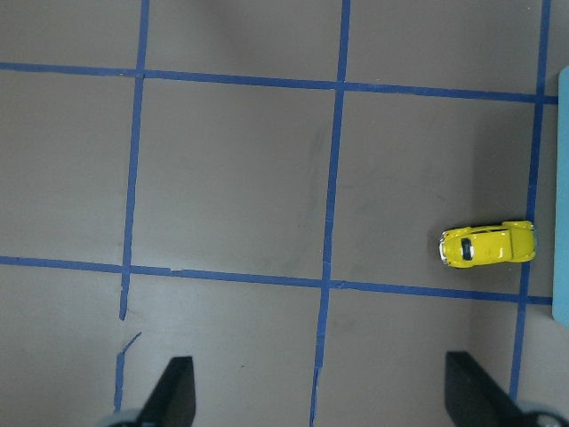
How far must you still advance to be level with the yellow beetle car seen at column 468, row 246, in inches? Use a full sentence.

In the pointing direction, the distance still to close between the jaws and the yellow beetle car seen at column 468, row 246 is 11.9 inches.

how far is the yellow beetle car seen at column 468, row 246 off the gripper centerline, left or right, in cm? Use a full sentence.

Measured left/right from the fingertips, the yellow beetle car seen at column 468, row 246 sits 19.2 centimeters to the right.

